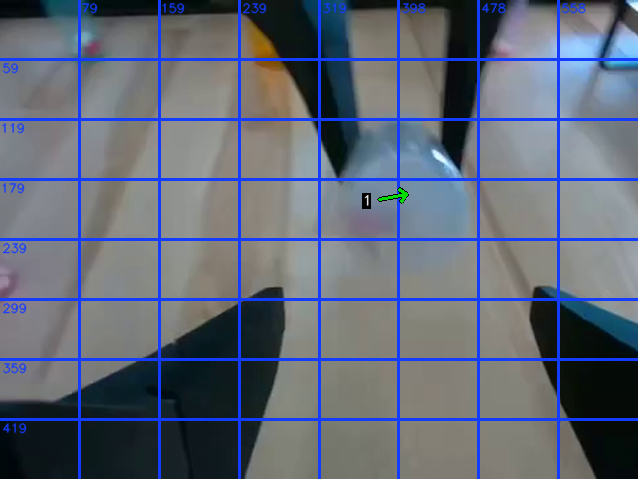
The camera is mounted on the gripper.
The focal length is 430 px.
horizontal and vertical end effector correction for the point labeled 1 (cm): left by 0.3, up by 2.9
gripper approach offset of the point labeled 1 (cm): 0.6
